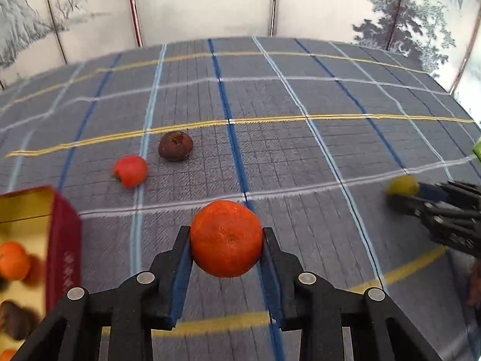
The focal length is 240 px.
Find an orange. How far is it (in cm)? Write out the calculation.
Pixel: (224, 231)
Edges: (190, 238), (262, 238)
Size in pixels = 262 - 190 = 72 px
Real size: about 3.2 cm
Distance = focal length * real size / size in pixels = 240 * 3.2 / 72 = 10.7 cm
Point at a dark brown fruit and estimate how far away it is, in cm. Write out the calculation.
Pixel: (176, 146)
Edges: (158, 146), (193, 146)
Size in pixels = 193 - 158 = 35 px
Real size: about 3.6 cm
Distance = focal length * real size / size in pixels = 240 * 3.6 / 35 = 24.7 cm
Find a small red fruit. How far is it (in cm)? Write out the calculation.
Pixel: (131, 168)
Edges: (120, 180), (143, 158)
Size in pixels = sqrt((143 - 120)^2 + (180 - 158)^2) = 32 px
Real size: about 3.1 cm
Distance = focal length * real size / size in pixels = 240 * 3.1 / 32 = 23.2 cm
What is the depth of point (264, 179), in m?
0.23
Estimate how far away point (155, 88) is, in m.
0.35
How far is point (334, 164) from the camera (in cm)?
24.4
